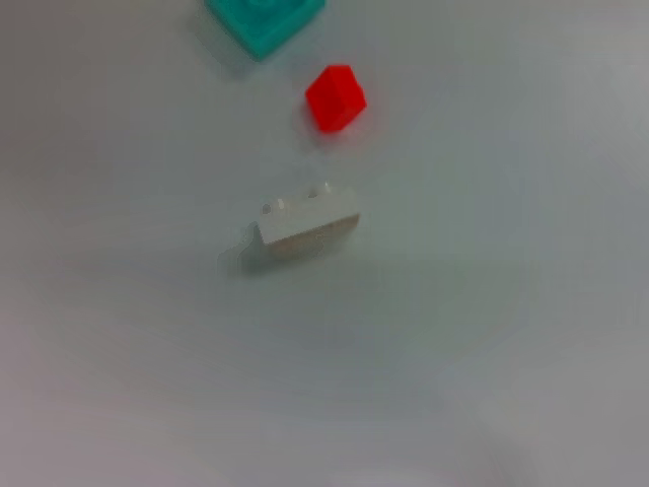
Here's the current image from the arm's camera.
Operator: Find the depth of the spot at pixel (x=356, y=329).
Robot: 0.201 metres.
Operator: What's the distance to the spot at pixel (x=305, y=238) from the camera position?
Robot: 0.198 metres.
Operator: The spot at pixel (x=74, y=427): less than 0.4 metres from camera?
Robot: Yes.
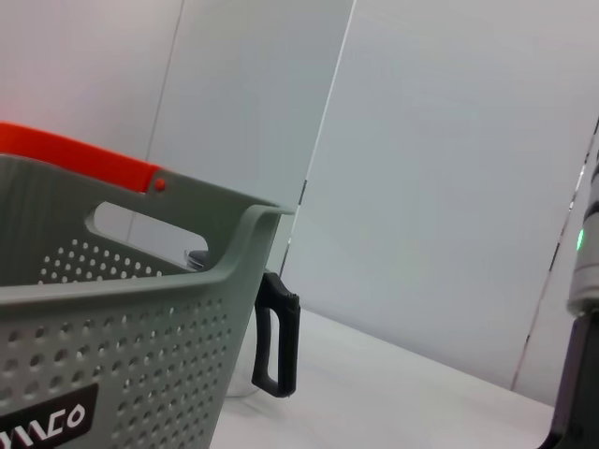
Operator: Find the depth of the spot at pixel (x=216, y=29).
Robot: 0.637 metres.
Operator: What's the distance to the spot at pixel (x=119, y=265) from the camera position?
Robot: 0.428 metres.
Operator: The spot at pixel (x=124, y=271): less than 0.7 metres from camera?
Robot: Yes.
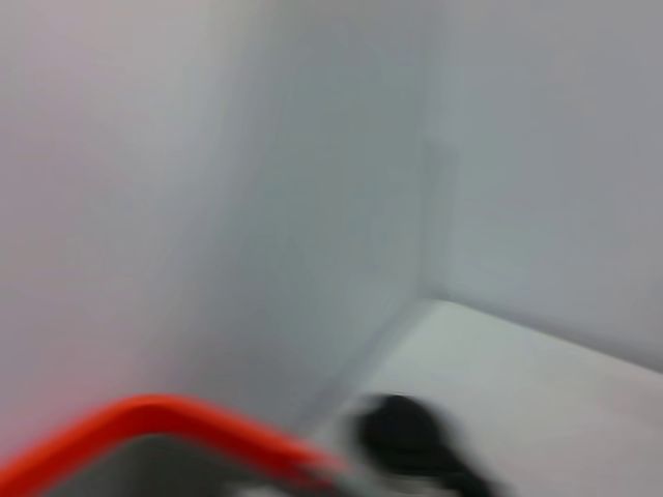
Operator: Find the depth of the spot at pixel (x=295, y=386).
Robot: 0.577 metres.
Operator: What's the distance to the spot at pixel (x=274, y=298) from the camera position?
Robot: 0.514 metres.
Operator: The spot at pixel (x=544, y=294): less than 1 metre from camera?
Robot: Yes.
